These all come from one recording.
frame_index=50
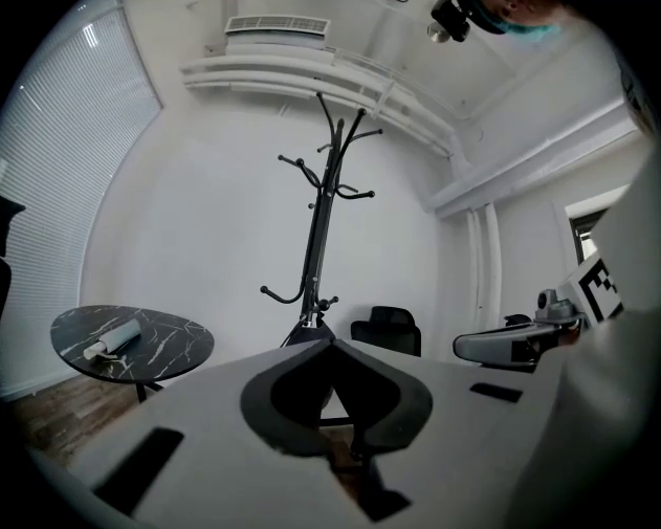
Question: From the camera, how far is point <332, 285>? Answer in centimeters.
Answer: 107.7

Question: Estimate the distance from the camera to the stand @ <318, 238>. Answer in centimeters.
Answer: 41.7

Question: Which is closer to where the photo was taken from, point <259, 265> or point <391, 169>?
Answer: point <259, 265>

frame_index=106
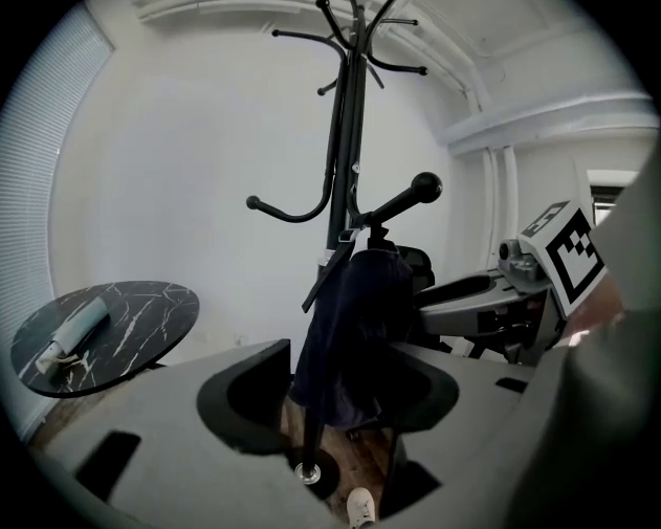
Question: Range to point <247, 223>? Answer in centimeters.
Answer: 72.2

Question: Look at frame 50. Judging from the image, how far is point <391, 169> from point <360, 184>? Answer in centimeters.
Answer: 46.4

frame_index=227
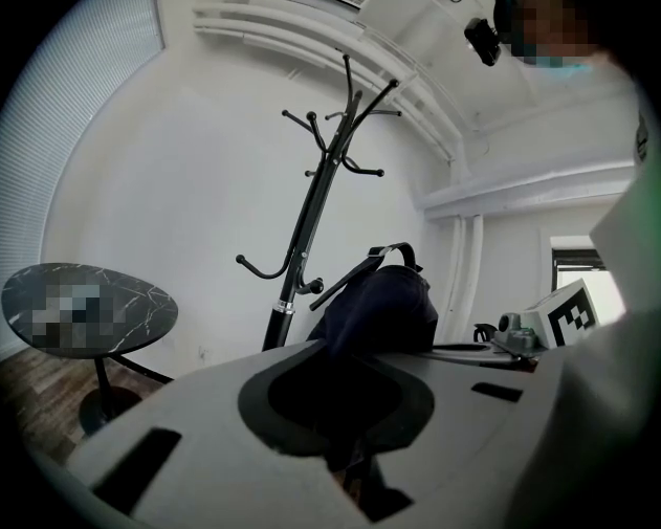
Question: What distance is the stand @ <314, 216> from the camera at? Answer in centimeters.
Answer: 34.5

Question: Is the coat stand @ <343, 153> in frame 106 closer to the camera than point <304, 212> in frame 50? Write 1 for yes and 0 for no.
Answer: 1

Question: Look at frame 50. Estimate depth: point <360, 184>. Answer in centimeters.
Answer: 125.8

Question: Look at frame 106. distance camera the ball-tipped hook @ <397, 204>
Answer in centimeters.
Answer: 10.8

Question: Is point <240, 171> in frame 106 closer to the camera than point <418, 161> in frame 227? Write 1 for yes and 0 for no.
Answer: 1

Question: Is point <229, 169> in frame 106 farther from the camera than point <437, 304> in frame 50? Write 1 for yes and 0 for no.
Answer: 0

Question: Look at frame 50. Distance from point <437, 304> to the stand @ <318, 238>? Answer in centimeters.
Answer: 144.5

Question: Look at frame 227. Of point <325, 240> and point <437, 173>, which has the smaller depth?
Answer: point <325, 240>

